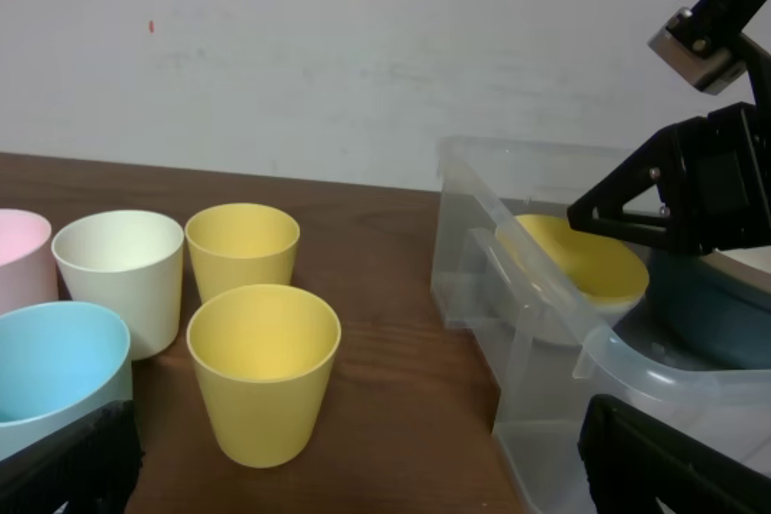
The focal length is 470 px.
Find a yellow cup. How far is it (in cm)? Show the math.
Location: (264, 330)
Opposite edges: (249, 286), (298, 452)
Size in pixels = sqrt((298 - 249)**2 + (452 - 286)**2) = 173 px
Actual size ~ 9.8 cm
Depth = focal length * actual size / size in pixels = 470 * 9.8 / 173 = 26.6 cm
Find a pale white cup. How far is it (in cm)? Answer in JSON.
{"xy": [117, 249], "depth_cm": 32.5}
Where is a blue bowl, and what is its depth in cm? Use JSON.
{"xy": [36, 369], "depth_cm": 23.9}
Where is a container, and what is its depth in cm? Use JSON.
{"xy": [737, 409], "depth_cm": 16.6}
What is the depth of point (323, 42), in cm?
51.7
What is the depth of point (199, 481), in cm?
25.0
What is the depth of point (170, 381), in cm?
30.5
